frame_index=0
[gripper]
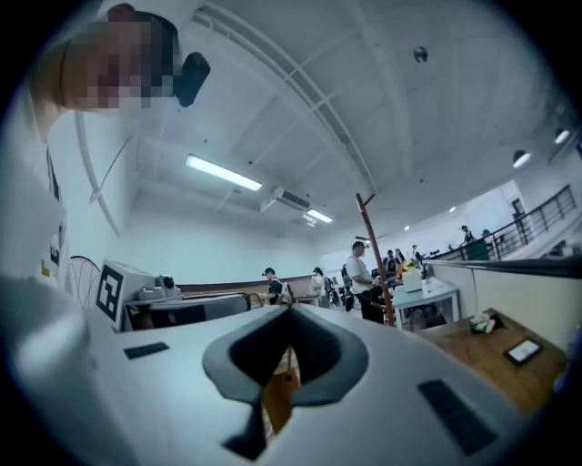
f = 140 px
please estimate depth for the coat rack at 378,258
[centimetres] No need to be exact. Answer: About 68 cm
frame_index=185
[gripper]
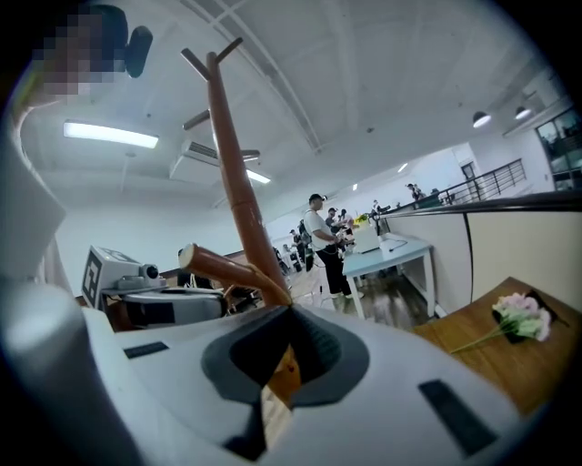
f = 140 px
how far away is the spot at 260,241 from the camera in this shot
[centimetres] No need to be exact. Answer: About 15 cm
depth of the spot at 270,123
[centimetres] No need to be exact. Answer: About 229 cm
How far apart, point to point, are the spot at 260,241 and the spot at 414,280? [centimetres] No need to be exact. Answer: About 218 cm
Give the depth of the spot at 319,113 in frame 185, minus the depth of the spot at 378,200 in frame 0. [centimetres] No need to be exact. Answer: -178 cm
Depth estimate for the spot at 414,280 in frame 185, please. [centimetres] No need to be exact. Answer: About 141 cm
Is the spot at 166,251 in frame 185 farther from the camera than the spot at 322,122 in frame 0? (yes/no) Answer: Yes
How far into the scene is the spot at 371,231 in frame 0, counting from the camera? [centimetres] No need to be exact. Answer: About 73 cm
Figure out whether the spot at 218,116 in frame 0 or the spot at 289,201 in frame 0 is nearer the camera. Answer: The spot at 218,116 in frame 0
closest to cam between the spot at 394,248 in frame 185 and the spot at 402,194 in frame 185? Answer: The spot at 394,248 in frame 185
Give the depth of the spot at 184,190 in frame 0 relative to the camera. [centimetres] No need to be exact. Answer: About 256 cm
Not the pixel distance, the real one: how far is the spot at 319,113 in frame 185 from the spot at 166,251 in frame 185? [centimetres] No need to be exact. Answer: About 428 cm
